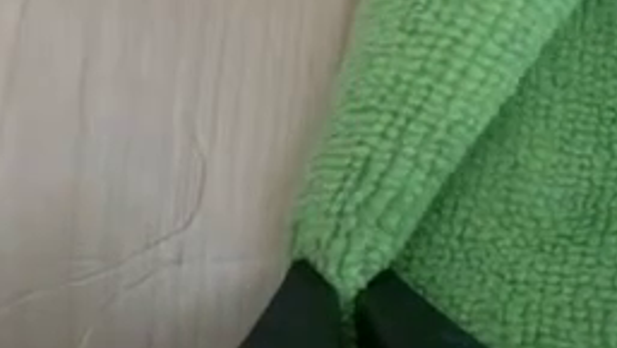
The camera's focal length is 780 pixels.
Prompt: Check which of pixel (433, 346) and pixel (387, 265) is farther from the camera.
Response: pixel (387, 265)

Prompt: What's the distance from my viewpoint to pixel (94, 118)? (Unit: metres)
Response: 0.101

Prompt: Estimate depth: pixel (248, 200). (Unit: metres)
Response: 0.107

